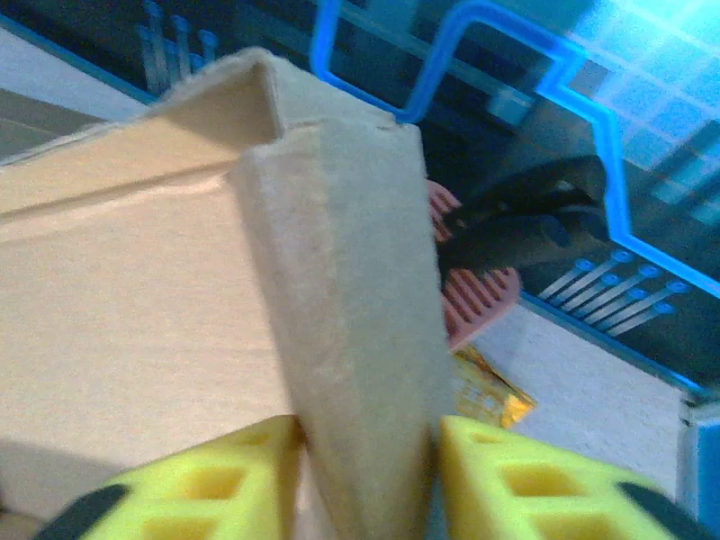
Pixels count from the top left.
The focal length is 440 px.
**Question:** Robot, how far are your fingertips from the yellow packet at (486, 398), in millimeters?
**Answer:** approx. 415 mm

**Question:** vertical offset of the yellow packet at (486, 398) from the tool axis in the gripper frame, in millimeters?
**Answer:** down: 257 mm

